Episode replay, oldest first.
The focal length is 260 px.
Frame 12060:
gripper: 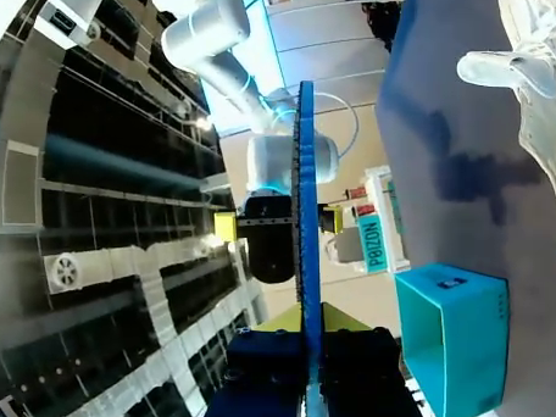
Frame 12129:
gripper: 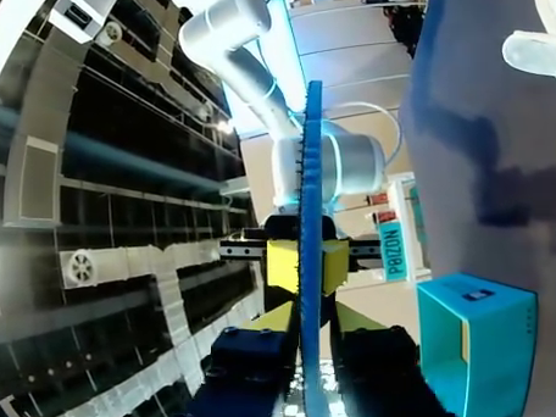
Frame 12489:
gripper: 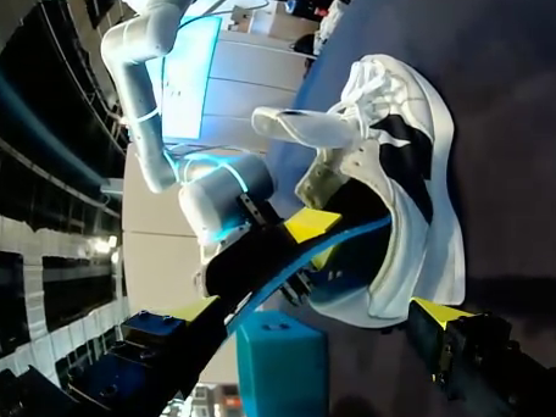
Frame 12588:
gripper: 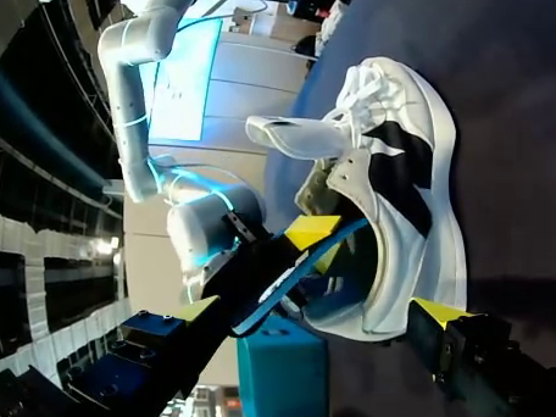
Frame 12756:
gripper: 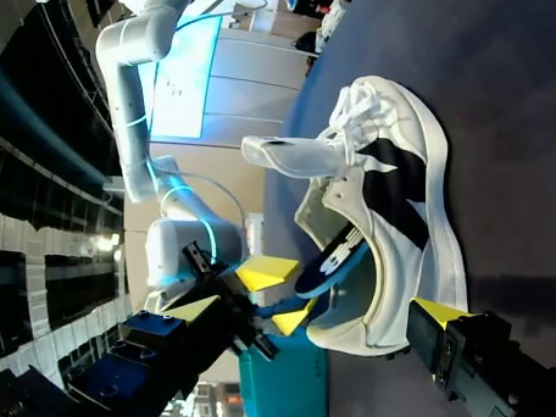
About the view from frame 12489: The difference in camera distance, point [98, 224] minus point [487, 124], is 5.1 m.
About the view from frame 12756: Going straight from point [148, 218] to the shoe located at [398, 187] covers 2.4 m.
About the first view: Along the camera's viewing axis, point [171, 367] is 3.9 m out.
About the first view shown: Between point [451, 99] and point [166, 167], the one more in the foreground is point [451, 99].
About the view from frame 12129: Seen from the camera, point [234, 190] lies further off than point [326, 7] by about 3.9 m.
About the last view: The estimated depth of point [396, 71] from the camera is 0.3 m.
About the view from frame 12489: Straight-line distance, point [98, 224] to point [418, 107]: 6.8 m.
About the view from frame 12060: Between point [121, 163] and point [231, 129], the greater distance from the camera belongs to point [121, 163].
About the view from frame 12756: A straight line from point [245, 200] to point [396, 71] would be 2.1 m long.
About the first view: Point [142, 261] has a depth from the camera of 4.2 m.
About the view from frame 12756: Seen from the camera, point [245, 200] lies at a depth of 2.3 m.
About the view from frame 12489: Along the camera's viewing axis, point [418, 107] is 0.2 m out.
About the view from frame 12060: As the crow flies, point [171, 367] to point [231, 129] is 4.4 m.
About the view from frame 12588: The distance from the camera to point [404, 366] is 0.2 m.
